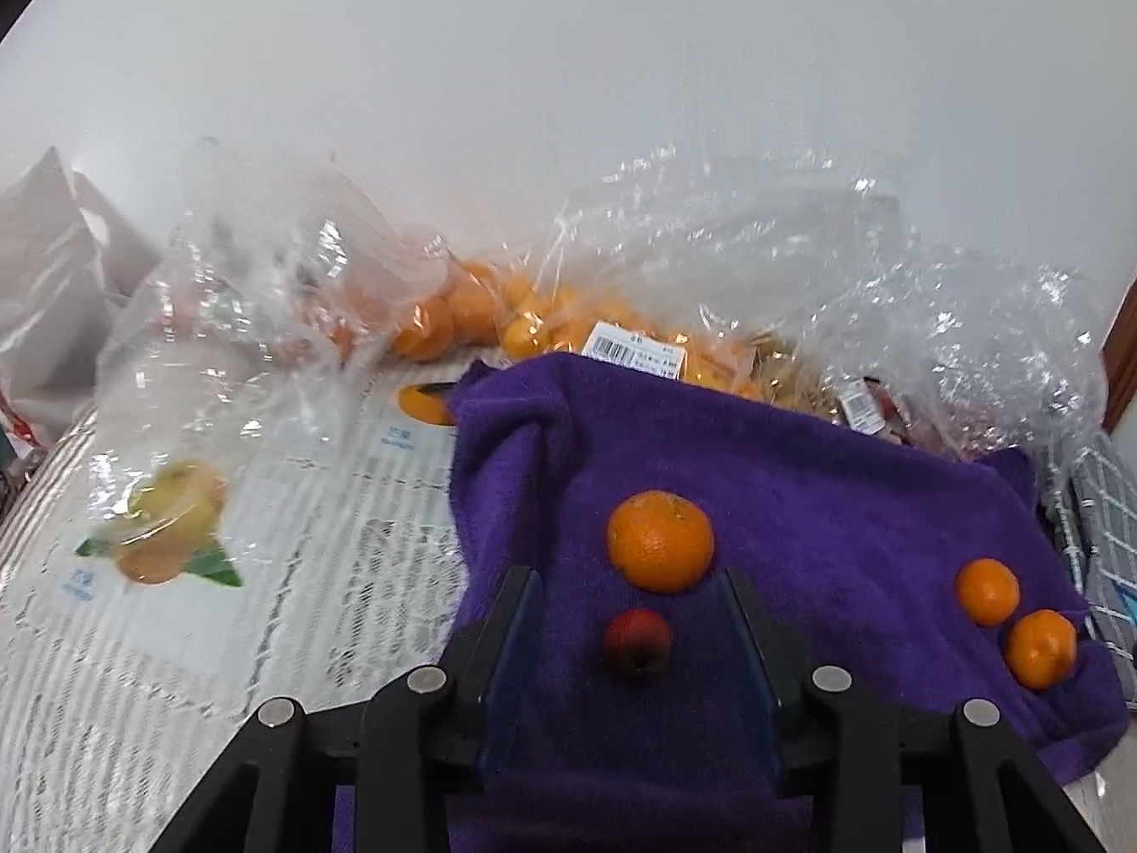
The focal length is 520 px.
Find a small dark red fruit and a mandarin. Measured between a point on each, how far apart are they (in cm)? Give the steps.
Small dark red fruit: at (637, 642), depth ≈ 16.0 cm
Mandarin: at (659, 541), depth ≈ 18.7 cm
Difference in the image plane ≈ 3.0 cm
Depth difference = 18.7 - 16.0 = 2.7 cm
Straight-line distance = √(difference in the image plane² + depth difference²) = √(3.0² + 2.7²) = 4.0 cm
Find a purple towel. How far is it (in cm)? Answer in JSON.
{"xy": [806, 489], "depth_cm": 28.4}
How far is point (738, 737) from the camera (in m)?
0.157
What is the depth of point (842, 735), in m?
0.063
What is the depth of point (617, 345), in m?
0.302
